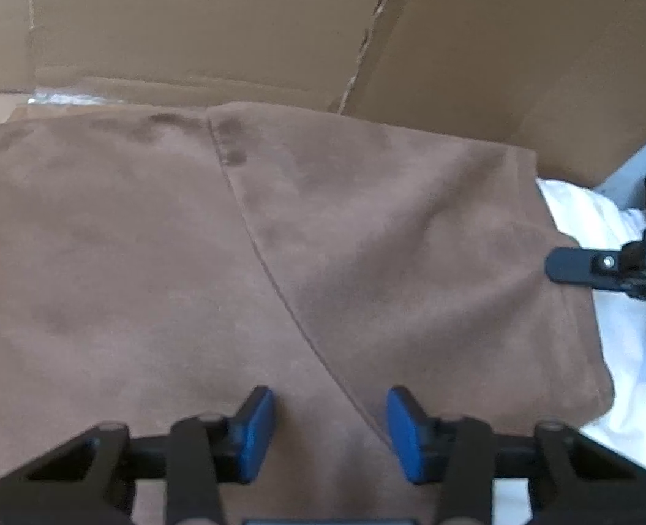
Depth estimate for pixel 89,258, please. Roughly is fine. Don't use digits.
One hundred seventy millimetres.

distance from pixel 457,433 to pixel 520,411? Roughly is fine. Don't use digits.
One hundred eighteen millimetres.

How far is pixel 304,192 from me, looking through this camera? Roughly is fine. Don't use digits.
Two hundred eighteen millimetres.

Pixel 323,312 vs pixel 457,433: is the first one farther from the camera?
Yes.

How far off is pixel 323,312 from pixel 221,211? Roughly is fine. Don't use digits.
Sixty-five millimetres.

So how far away from us is pixel 281,308 in this picture? Roughly is fine. Don't use digits.
One hundred eighty-five millimetres.

